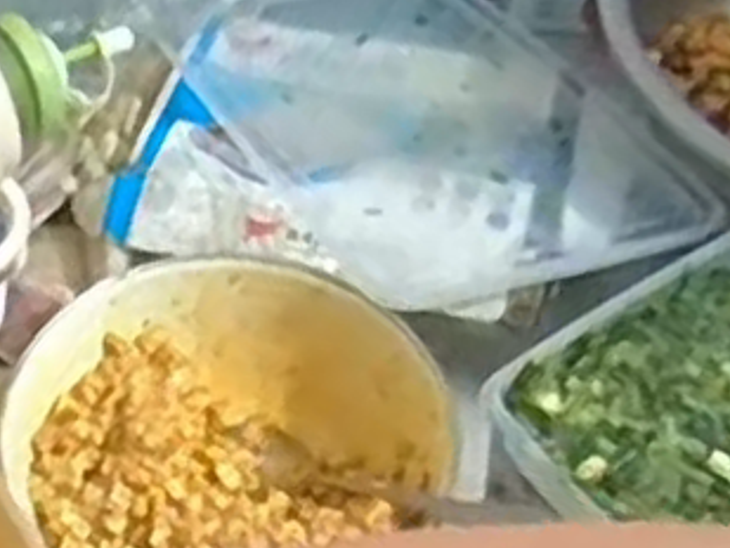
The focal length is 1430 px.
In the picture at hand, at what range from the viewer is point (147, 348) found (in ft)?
2.31

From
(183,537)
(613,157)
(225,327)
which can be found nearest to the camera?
(183,537)

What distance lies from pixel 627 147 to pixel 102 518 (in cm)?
36.5

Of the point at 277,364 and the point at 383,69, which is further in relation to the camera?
the point at 383,69

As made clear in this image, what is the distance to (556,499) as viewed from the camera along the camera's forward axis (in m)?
0.63

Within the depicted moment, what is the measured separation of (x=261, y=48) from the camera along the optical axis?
86.8 cm

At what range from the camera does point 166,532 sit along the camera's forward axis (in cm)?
61.4

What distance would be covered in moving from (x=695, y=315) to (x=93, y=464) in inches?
11.49

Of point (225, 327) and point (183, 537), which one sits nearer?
point (183, 537)

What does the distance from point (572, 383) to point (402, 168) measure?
0.597ft

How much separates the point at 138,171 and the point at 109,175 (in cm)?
1.6

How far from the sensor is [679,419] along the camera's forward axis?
65.8 cm

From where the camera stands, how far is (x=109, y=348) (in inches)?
27.35

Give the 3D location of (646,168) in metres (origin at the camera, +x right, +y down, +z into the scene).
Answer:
(0.150, -0.057, 0.796)

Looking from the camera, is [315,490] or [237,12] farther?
[237,12]

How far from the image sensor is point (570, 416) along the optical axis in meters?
0.65

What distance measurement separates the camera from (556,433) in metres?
0.64

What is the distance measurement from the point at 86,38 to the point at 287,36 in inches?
4.81

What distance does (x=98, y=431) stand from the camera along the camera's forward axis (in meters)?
0.65

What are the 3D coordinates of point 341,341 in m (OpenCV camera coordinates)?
(-0.012, 0.033, 0.707)

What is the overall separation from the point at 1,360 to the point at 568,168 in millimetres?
319

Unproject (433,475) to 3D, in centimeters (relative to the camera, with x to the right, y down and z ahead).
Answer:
(3.0, 9.0, 64.9)

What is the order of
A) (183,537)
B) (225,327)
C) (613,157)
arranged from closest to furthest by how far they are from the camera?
(183,537) → (225,327) → (613,157)
